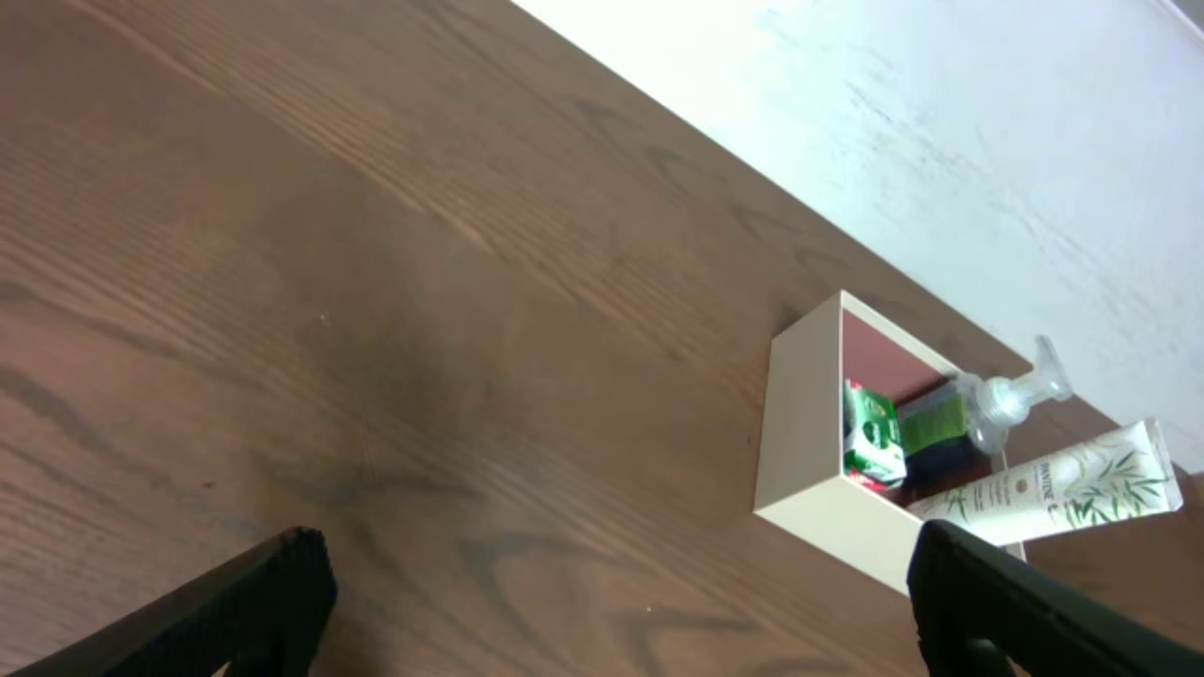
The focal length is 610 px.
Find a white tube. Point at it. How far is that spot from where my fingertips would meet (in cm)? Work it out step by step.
Where the fingertips would meet: at (600, 555), depth ≈ 9.5 cm
White tube: at (1101, 482), depth ≈ 40.7 cm
Forward = object depth − fingertip depth = 40.7 − 9.5 = 31.2 cm
Right of the fingertips ≈ 33.4 cm
Down from the fingertips ≈ 6.2 cm
Straight-line distance = √(forward² + right² + down²) = √(31.2² + 33.4² + 6.2²) = 46.1 cm
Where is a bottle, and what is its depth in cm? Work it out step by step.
Pixel: (960, 420)
Opposite edges: (962, 373), (998, 451)
Apparent size = √((998 − 962)² + (451 − 373)²) = 86 px
Physical size ≈ 7.2 cm
Distance = focal length × physical size ÷ apparent size = 610 × 7.2 ÷ 86 = 51.1 cm
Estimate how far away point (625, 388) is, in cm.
47.7
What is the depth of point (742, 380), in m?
0.548
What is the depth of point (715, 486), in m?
0.473
